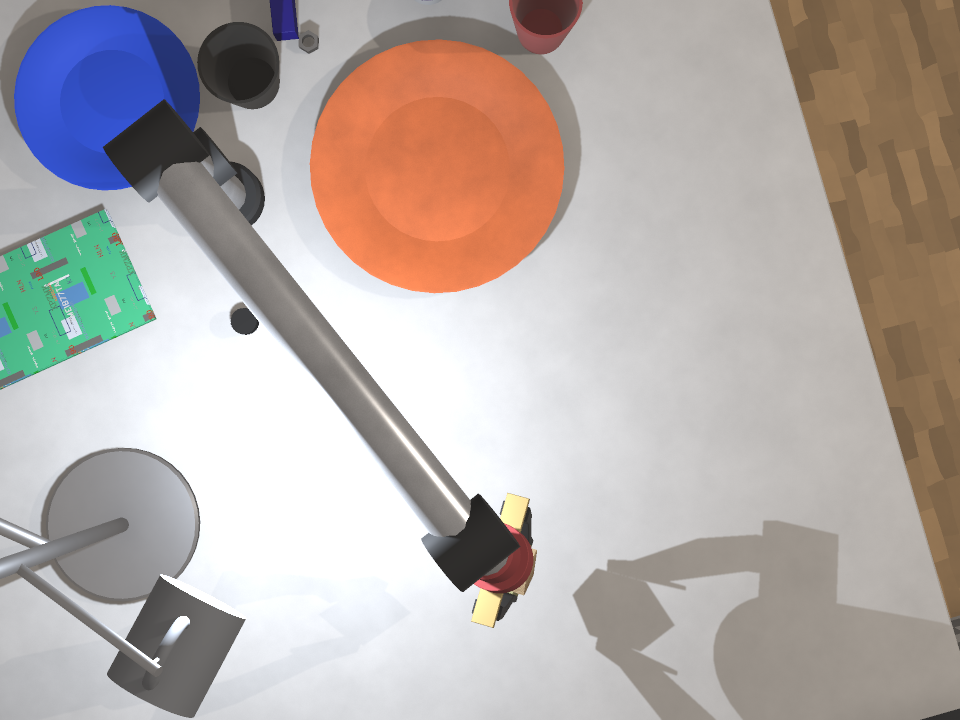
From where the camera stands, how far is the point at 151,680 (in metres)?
1.065

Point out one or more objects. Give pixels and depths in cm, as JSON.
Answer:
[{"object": "plate", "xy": [437, 166], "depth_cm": 145.6}, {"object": "mug", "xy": [179, 645], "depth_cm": 110.0}]

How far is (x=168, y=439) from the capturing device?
145.4 centimetres

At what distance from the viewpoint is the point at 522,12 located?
1441 millimetres

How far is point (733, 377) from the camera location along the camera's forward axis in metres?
1.455

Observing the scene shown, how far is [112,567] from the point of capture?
4.714ft

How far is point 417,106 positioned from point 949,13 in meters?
1.051

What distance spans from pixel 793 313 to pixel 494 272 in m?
0.308

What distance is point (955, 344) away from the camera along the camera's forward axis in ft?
6.956

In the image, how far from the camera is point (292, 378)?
4.774ft

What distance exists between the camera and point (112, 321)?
4.749 ft

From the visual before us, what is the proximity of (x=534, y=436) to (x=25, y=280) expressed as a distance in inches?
21.24

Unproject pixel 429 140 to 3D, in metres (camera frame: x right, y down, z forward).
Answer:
(-0.051, -0.224, 1.457)

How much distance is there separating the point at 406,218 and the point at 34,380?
413 millimetres

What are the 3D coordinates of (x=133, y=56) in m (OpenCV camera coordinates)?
(-0.354, -0.310, 1.459)
